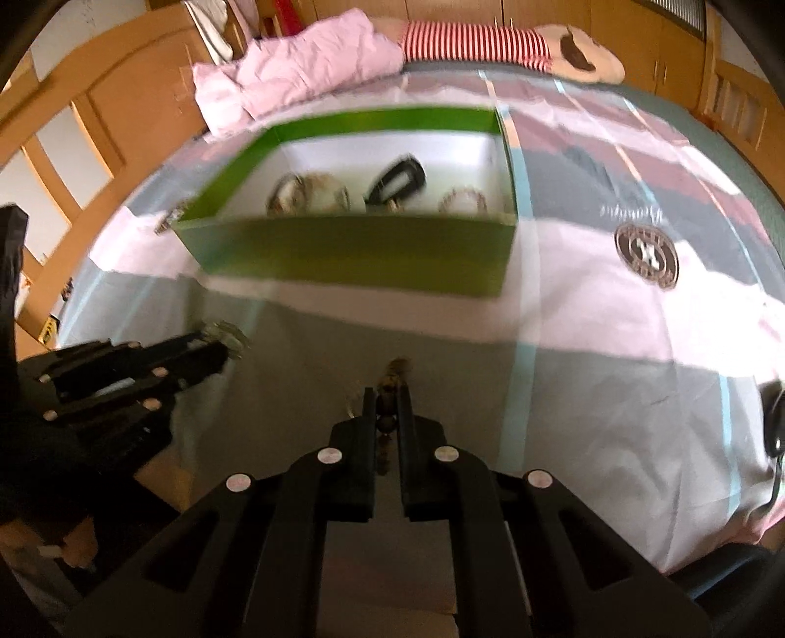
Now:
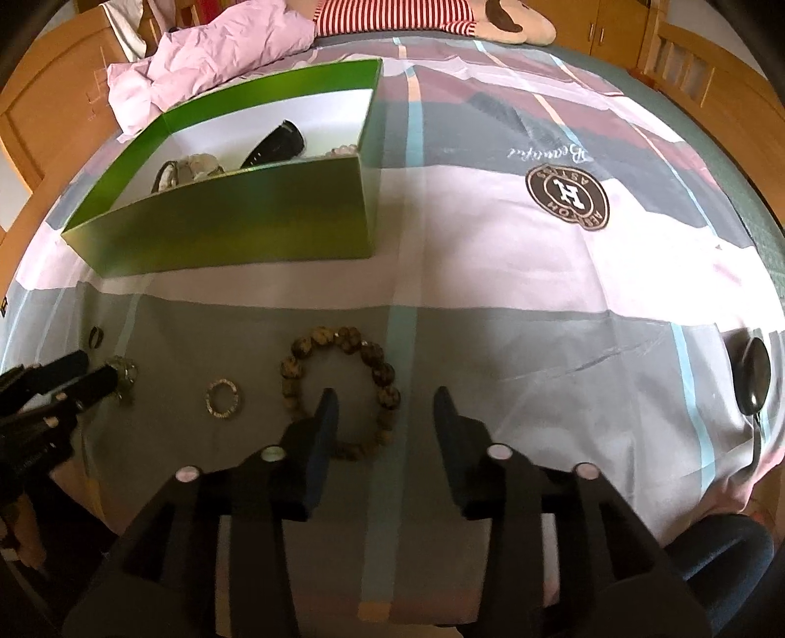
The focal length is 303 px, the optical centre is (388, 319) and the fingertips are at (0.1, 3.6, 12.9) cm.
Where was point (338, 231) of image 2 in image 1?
[473, 275]
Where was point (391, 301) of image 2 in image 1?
[517, 339]
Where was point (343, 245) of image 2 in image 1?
[475, 286]
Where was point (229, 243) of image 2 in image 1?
[360, 267]
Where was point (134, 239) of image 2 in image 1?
[254, 246]
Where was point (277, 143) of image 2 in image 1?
[401, 177]
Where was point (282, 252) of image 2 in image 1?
[416, 283]
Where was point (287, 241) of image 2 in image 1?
[422, 275]
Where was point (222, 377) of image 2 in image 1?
[360, 389]
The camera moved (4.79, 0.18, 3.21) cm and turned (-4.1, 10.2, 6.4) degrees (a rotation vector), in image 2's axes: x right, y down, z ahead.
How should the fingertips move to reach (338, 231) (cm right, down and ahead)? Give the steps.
Match in image 1: (473, 275)
Lens distortion: too large to triangulate
Depth ≈ 15.9 cm
Right of the camera ≈ -2.7 cm
Down from the camera ≈ -4.8 cm
Offset = (right, down, depth) − fingertips = (-2.7, -4.8, 15.9) − (0.1, 3.6, 12.9) = (-2.8, -8.4, 3.0) cm
Between the fingers? no
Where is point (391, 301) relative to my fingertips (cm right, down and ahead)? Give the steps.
Match in image 1: (517, 339)
Lens distortion: too large to triangulate
Depth ≈ 16.6 cm
Right of the camera = (x − centre x) × depth / focal length = (391 − 388) × 16.6 / 303 = 0.2 cm
Down from the camera = (y − centre y) × depth / focal length = (301 − 319) × 16.6 / 303 = -1.0 cm
Offset = (right, down, depth) − fingertips = (0.2, -1.0, 16.6) − (0.1, 3.6, 12.9) = (0.1, -4.6, 3.7) cm
Between the fingers? no
